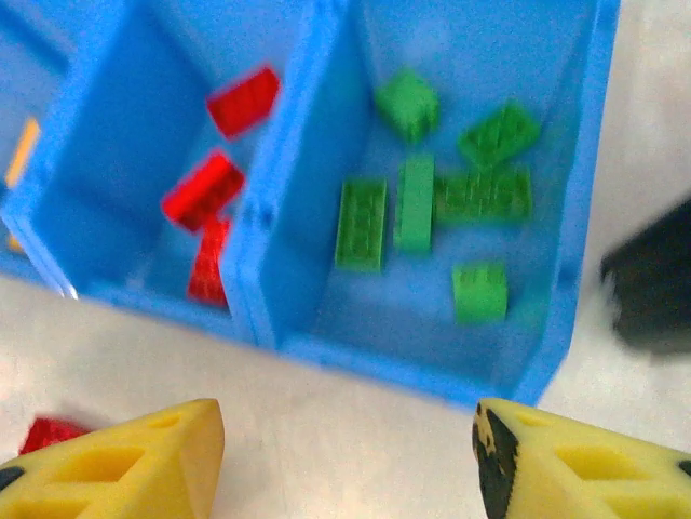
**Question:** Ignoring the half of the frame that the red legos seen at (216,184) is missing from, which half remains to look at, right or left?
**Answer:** left

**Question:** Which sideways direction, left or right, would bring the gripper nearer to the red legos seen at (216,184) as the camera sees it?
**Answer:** left

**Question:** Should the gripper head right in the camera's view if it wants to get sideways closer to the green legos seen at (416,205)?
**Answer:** yes

